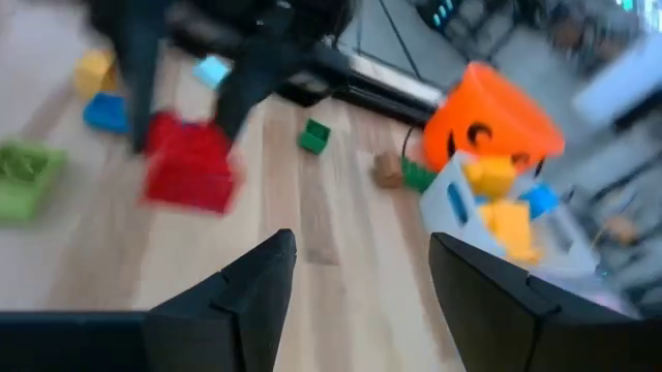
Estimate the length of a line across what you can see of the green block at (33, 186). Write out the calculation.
Physical size ≈ 5.2 cm
Endpoints: (33, 144), (33, 216)
Apparent size = 216 − 144 = 72 px
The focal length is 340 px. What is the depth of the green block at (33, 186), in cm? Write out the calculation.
Distance from the camera = focal length × physical size / apparent size = 340 × 5.2 / 72 = 24.6 cm
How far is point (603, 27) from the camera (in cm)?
405.6
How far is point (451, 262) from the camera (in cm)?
9.0
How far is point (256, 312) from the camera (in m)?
0.07
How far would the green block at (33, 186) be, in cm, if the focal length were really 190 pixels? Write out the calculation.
Distance from the camera = focal length × physical size / apparent size = 190 × 5.2 / 72 = 13.7 cm
